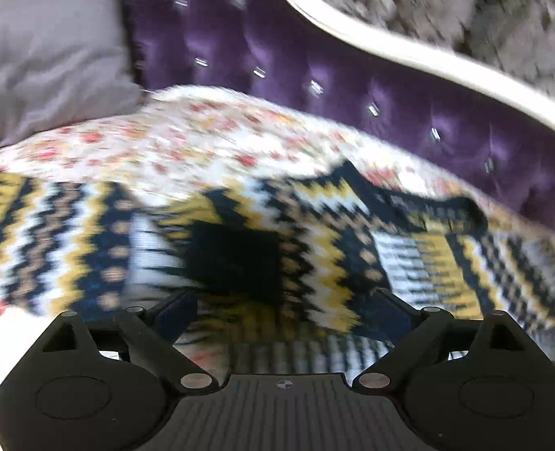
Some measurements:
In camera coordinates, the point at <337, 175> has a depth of 29cm.
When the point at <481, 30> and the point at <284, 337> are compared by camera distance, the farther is the point at <481, 30>.
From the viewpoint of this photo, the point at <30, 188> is 20cm away.
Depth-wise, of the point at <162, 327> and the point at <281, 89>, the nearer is the point at <162, 327>.
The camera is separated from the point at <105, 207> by 19cm.
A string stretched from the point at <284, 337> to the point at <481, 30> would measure 52cm.
